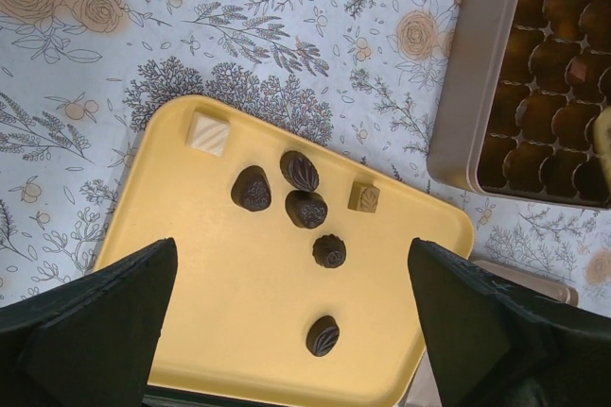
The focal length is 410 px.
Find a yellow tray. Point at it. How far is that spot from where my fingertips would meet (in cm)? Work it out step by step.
Where the fingertips would meet: at (294, 250), depth ≈ 14.9 cm
Yellow tray: at (255, 291), depth ≈ 33.7 cm
Forward = object depth − fingertip depth = 33.7 − 14.9 = 18.8 cm
Right of the fingertips ≈ -3.5 cm
Down from the fingertips ≈ 5.8 cm
Total distance = √(forward² + right² + down²) = √(18.8² + (-3.5)² + 5.8²) = 20.0 cm
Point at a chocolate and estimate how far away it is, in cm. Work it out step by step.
Pixel: (250, 189)
Opposite edges: (251, 166), (251, 211)
Size in the image = 211 − 166 = 45 px
Actual size ≈ 3.3 cm
Depth = focal length × actual size ÷ size in the image = 410 × 3.3 ÷ 45 = 30.1 cm
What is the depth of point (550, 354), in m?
0.068
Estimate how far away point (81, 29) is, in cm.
25.9
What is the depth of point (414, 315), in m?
0.398
